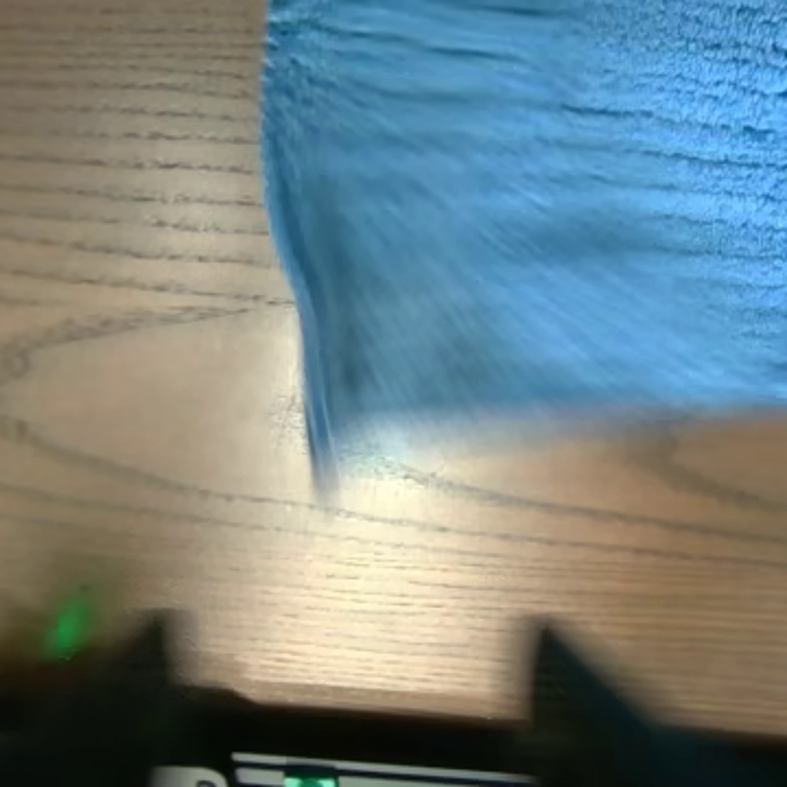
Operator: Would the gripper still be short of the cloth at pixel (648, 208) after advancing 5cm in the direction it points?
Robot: yep
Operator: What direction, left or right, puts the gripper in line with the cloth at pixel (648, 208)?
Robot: Pretty sure it's right.
